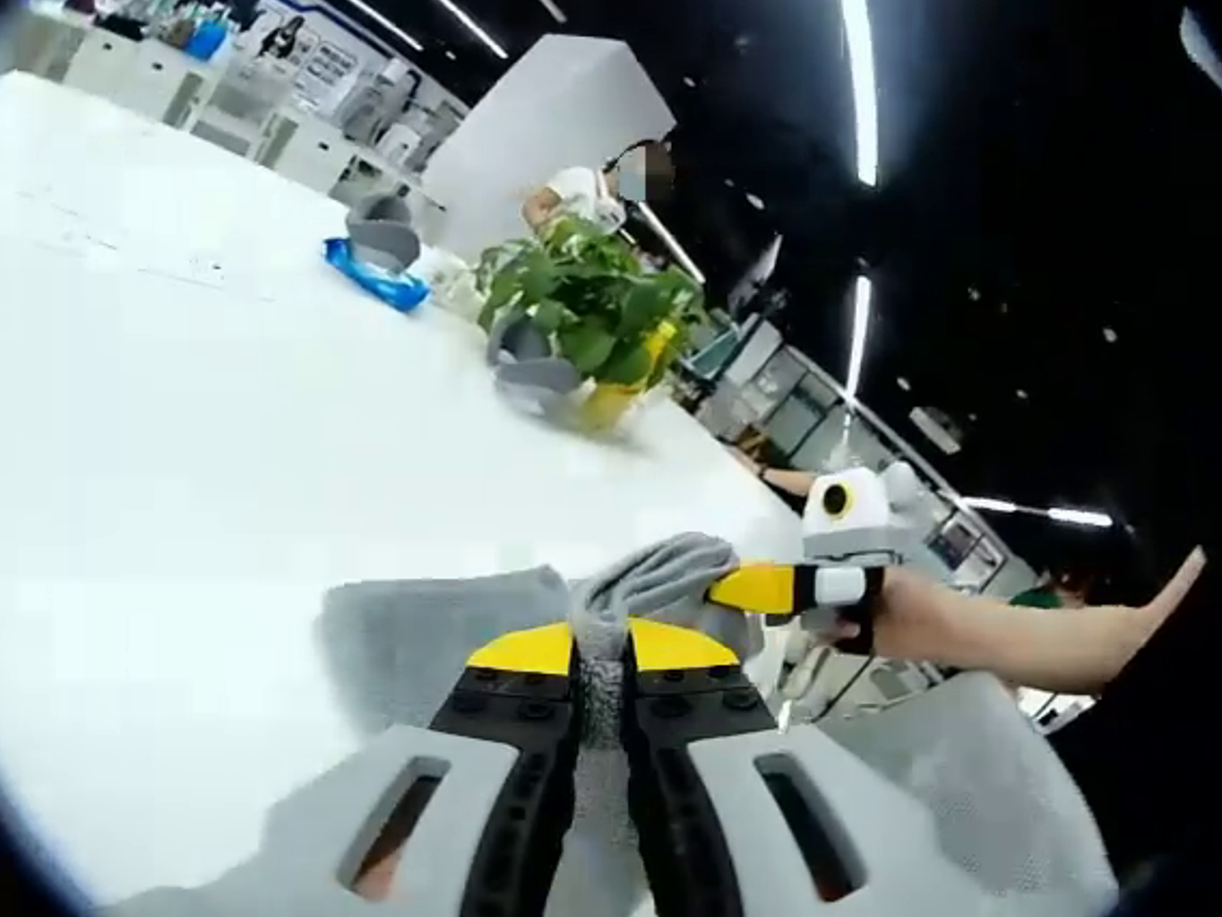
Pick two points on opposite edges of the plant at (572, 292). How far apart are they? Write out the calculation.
Real size: about 37.2 cm
Edges: (486, 252), (685, 345)
Apparent size = sqrt((685 - 486)^2 + (345 - 252)^2) = 220 px
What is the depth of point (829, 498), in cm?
30.8
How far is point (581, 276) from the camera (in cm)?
65.5
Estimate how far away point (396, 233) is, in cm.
52.8
